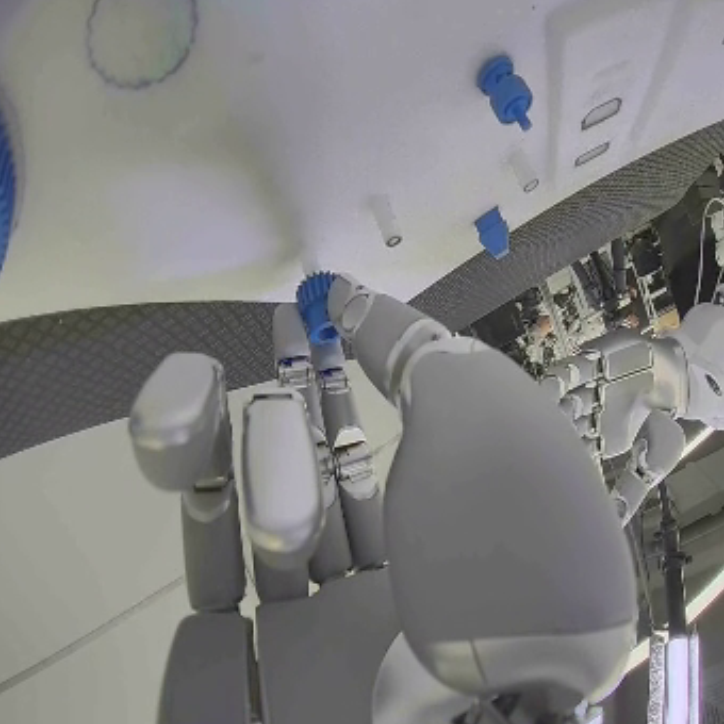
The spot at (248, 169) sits 82 mm from the camera.
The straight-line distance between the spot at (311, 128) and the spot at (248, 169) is 22 mm.
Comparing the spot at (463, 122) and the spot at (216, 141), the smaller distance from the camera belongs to the spot at (216, 141).
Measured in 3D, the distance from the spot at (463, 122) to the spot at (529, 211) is 133 mm.
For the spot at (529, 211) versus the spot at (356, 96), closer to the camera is the spot at (356, 96).
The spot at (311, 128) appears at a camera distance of 79 mm.
